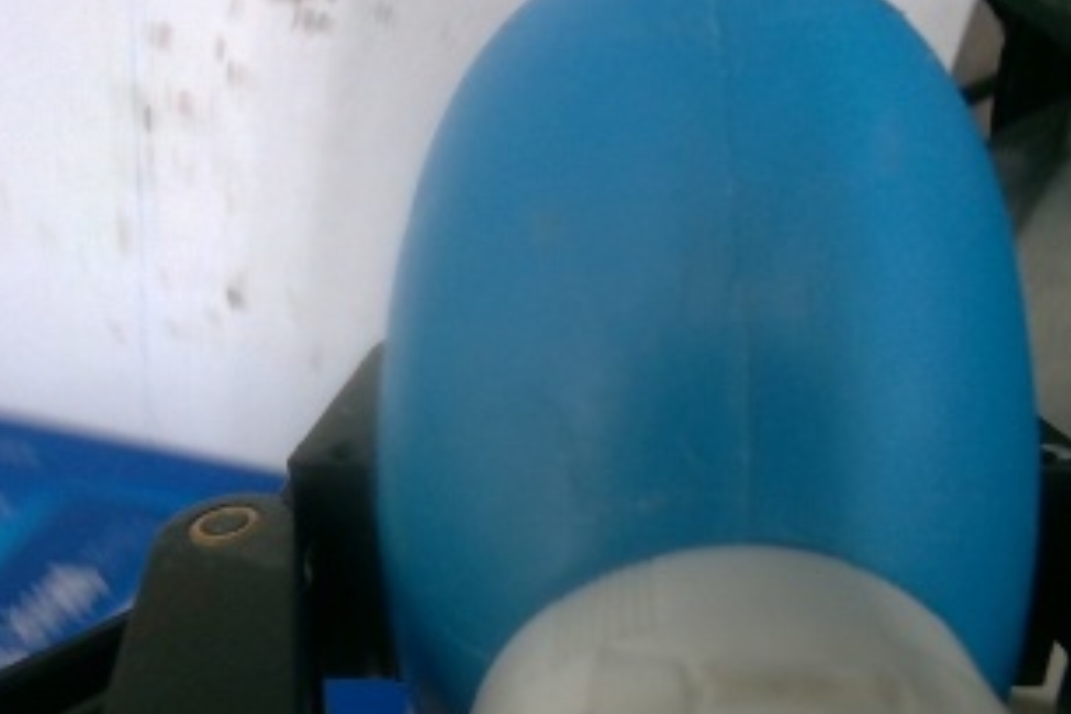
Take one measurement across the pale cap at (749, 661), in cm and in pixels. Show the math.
Actual size ~ 3.5 cm
Endpoints: (498, 661), (967, 661)
Size in pixels = 967 - 498 = 469 px
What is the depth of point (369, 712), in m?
0.239
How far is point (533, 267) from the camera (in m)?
0.070
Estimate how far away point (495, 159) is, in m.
0.074
